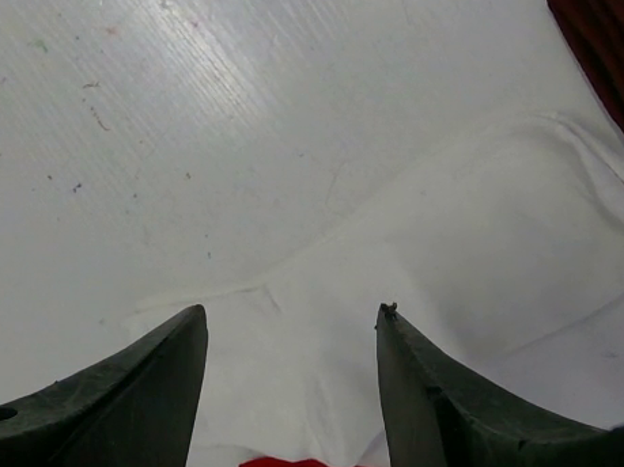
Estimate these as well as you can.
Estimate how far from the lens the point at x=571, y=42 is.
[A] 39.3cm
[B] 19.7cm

B

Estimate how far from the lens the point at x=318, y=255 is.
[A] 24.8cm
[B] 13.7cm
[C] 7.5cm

A

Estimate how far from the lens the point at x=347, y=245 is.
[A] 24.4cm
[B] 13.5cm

A

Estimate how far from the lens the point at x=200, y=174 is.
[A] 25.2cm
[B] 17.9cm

A

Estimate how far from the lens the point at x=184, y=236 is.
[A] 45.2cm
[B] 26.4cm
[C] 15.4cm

B

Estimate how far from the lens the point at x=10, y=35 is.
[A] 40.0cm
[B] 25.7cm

B

